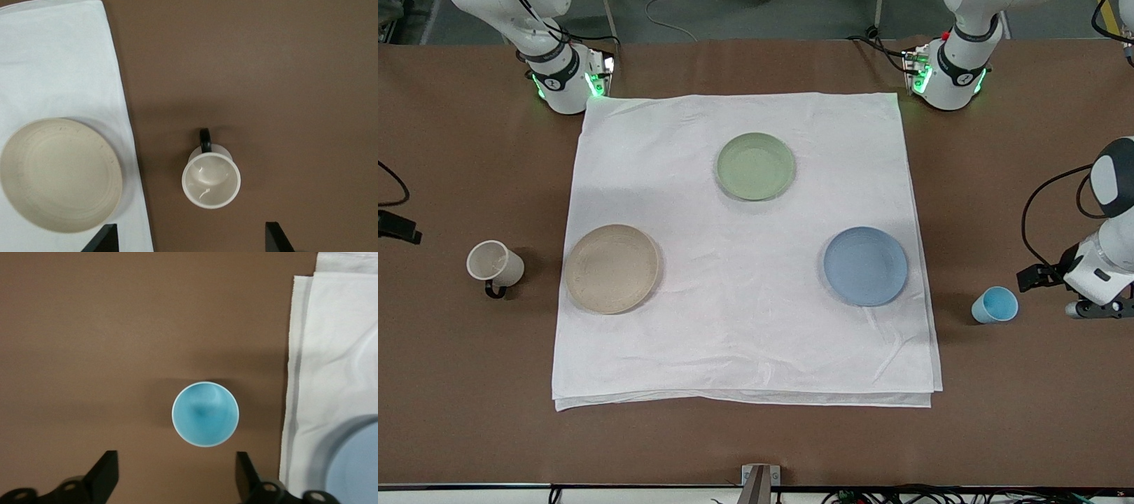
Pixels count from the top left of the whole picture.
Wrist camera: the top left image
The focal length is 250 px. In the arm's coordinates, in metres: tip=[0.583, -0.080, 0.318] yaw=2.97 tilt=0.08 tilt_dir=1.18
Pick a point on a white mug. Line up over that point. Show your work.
White mug: pixel (211, 180)
Going straight down, the gripper lands at: (202, 141)
Offset right in the image ≈ 0.015 m
Offset up in the image ≈ -0.090 m
Image right, in the arm's axes = (cos(yaw), sin(yaw)) = (cos(2.97), sin(2.97)) = (-0.985, 0.171)
Image up, in the arm's axes = (-sin(yaw), cos(yaw)) = (-0.171, -0.985)
Move = offset right × image right + offset up × image up = 0.015 × (-0.985, 0.171) + (-0.090) × (-0.171, -0.985) = (0.001, 0.091) m
Target = tip + move = (0.583, -0.080) + (0.001, 0.091) = (0.584, 0.011) m
Distance to move = √(0.001² + 0.091²) = 0.091 m
Lined up before the move (within 0.02 m)? 0.091 ≥ 0.02, so no
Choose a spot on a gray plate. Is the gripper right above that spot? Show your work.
Gray plate: pixel (60, 174)
Going straight down, the gripper lands at: (202, 141)
Offset right in the image ≈ -0.283 m
Offset up in the image ≈ -0.075 m
Image right, in the arm's axes = (cos(yaw), sin(yaw)) = (cos(2.97), sin(2.97)) = (-0.985, 0.171)
Image up, in the arm's axes = (-sin(yaw), cos(yaw)) = (-0.171, -0.985)
Move = offset right × image right + offset up × image up = -0.283 × (-0.985, 0.171) + (-0.075) × (-0.171, -0.985) = (0.292, 0.025) m
Target = tip + move = (0.583, -0.080) + (0.292, 0.025) = (0.875, -0.055) m
Distance to move = √(0.292² + 0.025²) = 0.293 m
Lined up (within 0.02 m)? 0.293 ≥ 0.02, so no
